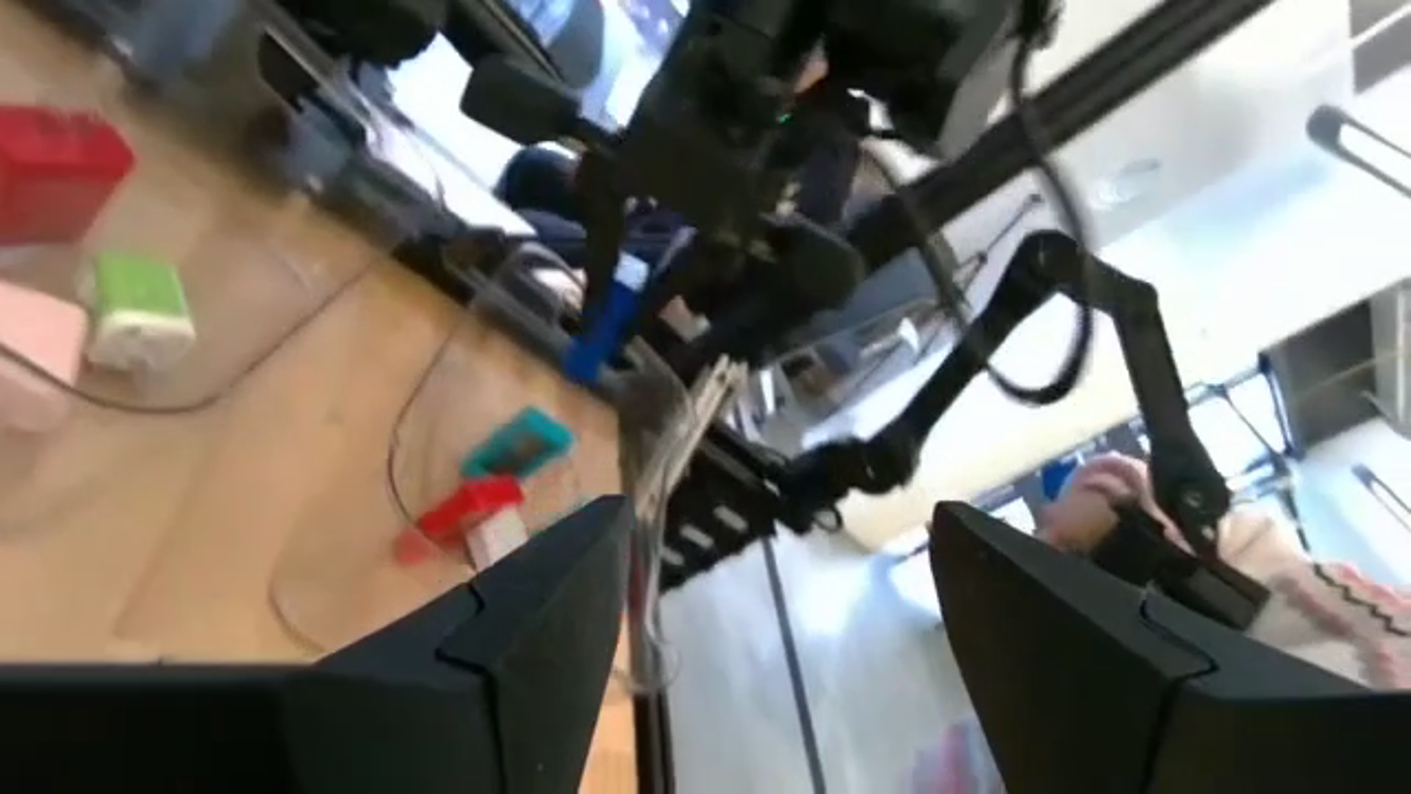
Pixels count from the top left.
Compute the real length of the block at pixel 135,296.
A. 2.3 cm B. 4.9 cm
B
